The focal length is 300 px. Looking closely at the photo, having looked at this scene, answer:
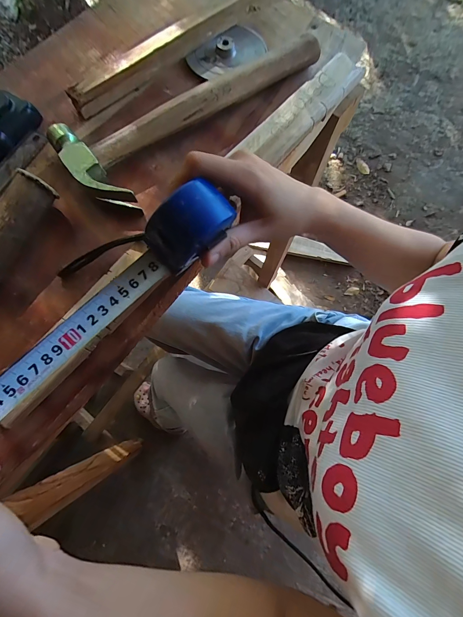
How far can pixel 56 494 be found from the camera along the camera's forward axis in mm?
471

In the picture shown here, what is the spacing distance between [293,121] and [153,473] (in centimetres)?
109.5

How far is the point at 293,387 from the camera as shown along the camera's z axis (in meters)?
0.384

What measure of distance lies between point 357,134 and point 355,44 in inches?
45.20

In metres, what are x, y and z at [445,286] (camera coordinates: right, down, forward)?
(0.146, -0.015, 0.201)

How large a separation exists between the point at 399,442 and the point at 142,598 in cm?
20.5

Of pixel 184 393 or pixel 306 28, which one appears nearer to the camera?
pixel 306 28

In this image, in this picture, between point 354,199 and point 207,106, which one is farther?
point 354,199

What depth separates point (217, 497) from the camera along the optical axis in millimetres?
1030

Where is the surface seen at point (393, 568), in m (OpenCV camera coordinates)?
(0.078, 0.125, 0.142)

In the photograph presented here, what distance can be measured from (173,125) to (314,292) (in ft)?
3.315

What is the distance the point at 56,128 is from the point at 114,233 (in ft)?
0.411

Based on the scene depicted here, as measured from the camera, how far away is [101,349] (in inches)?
10.40

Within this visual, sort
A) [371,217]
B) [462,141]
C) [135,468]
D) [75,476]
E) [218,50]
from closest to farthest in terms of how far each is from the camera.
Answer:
[371,217] → [218,50] → [75,476] → [135,468] → [462,141]

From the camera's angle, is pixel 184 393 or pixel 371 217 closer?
pixel 371 217

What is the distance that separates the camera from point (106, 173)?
0.974 ft

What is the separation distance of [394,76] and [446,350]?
1.692 meters

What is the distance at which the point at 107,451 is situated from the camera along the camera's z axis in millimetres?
746

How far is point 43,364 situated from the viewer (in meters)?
0.208

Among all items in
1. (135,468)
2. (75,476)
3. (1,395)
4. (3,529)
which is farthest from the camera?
(135,468)

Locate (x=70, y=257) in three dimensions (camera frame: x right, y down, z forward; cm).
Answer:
(-15.5, -4.9, 28.5)

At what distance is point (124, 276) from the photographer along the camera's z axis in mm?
227

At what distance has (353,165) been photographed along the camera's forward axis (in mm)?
1325
